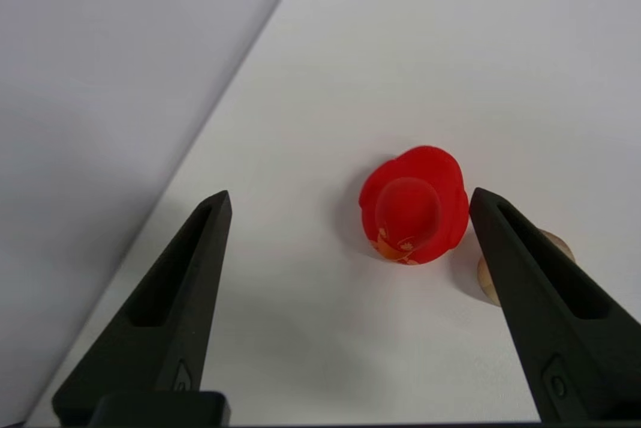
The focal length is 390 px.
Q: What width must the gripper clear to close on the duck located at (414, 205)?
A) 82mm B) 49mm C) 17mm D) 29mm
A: B
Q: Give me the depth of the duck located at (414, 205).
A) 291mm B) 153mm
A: B
